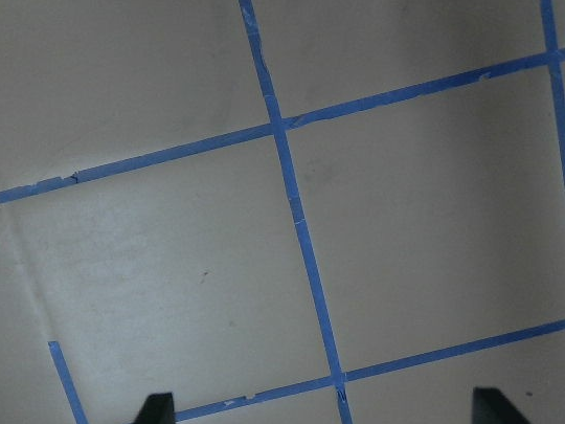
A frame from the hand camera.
The surface at (468, 406) has a depth from the camera of 457 millimetres.
Along the camera's viewing axis, the surface at (554, 22) is 397 millimetres out.
The actual distance between the surface at (468, 406) and the surface at (545, 102) is close to 287 millimetres.
The surface at (291, 176) appears at a camera distance of 415 millimetres.
From the viewpoint of this photo, the surface at (555, 325) is 444 millimetres away.
In this image, the depth of the surface at (349, 152) is roughly 413 millimetres.
In camera coordinates, the surface at (545, 102) has a depth of 408 millimetres.
From the look of it, the surface at (371, 298) is 436 millimetres from the camera.
